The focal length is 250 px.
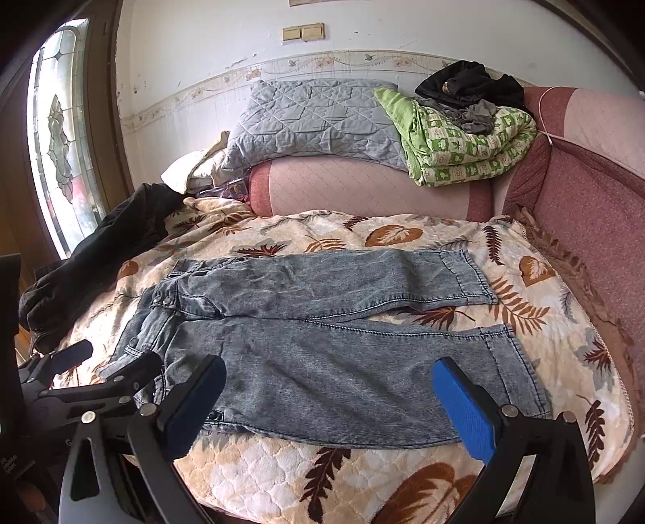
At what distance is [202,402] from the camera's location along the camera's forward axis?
0.087m

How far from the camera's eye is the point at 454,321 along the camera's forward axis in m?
0.348

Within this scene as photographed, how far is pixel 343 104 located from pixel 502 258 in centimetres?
63.4

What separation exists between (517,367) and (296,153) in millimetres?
772

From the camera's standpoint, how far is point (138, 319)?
0.359 meters

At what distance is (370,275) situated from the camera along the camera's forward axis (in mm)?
412

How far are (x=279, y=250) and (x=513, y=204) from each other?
28.87 inches

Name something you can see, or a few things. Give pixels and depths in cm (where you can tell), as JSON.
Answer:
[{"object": "pink padded wall", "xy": [596, 201]}, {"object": "pink bolster", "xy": [363, 189], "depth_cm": 68.9}]

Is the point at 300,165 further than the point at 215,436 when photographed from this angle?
Yes

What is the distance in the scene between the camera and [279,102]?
66.5cm

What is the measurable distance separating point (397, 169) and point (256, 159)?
44.4cm

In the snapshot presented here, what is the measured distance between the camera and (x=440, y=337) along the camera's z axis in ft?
1.040

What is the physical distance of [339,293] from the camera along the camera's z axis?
0.398 metres

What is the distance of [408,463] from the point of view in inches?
7.67

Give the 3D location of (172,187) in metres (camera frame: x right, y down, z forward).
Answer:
(-0.588, -0.369, 0.758)

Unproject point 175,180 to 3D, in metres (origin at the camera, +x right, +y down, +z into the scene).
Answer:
(-0.568, -0.390, 0.748)

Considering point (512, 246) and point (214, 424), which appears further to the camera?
point (512, 246)

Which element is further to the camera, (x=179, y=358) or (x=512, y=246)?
(x=512, y=246)
